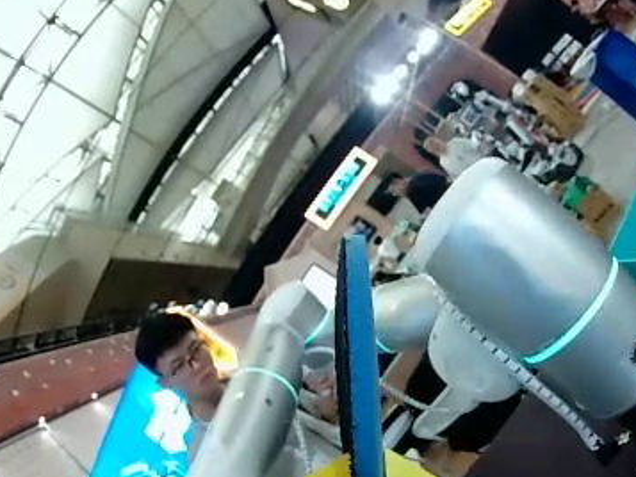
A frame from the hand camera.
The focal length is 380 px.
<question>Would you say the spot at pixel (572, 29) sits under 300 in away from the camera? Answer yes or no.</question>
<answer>yes</answer>
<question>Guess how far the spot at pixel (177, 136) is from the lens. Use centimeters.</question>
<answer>576.7 cm</answer>
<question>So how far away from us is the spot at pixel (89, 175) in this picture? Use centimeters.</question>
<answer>456.9 cm</answer>
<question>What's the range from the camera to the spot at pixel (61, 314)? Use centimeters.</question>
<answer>460.1 cm</answer>
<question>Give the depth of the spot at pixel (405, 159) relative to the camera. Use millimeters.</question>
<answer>7166 mm</answer>
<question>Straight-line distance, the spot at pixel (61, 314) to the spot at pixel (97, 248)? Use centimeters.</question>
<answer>112.0 cm</answer>
